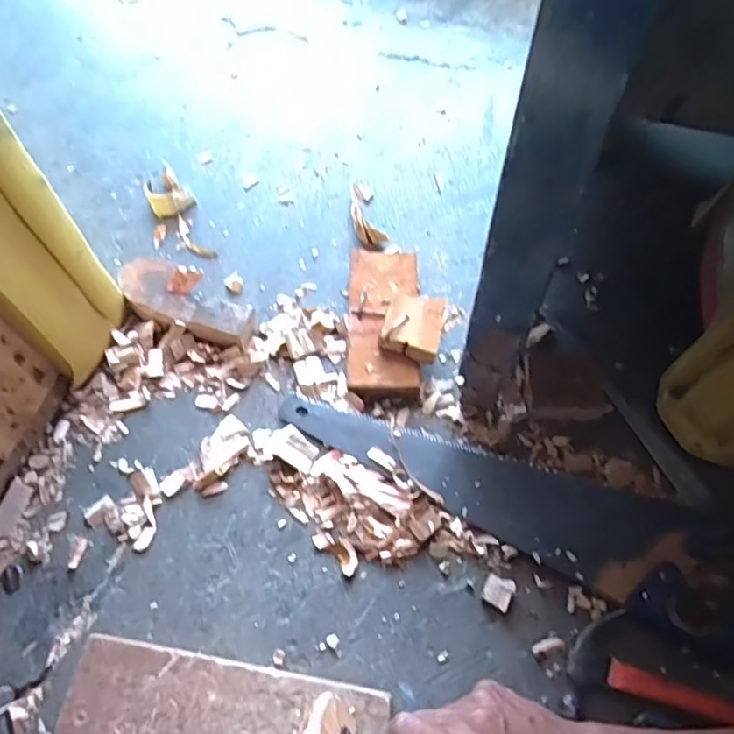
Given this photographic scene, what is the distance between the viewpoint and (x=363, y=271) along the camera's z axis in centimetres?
68.0

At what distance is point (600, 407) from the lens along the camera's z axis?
1.998 ft

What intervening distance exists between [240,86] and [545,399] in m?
0.64

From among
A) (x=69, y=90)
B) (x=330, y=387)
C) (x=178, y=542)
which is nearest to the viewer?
(x=178, y=542)

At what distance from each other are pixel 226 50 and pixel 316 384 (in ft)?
1.95

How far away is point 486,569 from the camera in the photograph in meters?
0.56

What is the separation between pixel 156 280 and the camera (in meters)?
0.68

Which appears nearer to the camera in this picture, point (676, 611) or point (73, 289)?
point (676, 611)

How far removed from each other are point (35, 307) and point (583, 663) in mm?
586

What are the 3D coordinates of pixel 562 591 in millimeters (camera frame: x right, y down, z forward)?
(183, 210, 551)

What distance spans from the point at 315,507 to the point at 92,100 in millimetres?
696

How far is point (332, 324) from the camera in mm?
677

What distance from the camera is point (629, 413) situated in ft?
2.04

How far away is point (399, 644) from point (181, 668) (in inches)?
7.59

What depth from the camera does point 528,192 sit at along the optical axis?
0.37 m

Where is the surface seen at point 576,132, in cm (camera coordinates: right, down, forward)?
(11.5, -12.9, 32.4)

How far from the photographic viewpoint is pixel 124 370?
25.66 inches

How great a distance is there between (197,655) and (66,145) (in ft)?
2.29

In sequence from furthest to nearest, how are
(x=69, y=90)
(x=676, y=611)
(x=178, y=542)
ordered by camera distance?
(x=69, y=90) > (x=178, y=542) > (x=676, y=611)

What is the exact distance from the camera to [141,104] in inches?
33.99

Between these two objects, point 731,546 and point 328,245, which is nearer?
point 731,546

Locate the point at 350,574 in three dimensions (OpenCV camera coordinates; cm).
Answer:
(-1.5, 19.7, 56.1)

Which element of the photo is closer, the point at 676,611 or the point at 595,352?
the point at 676,611
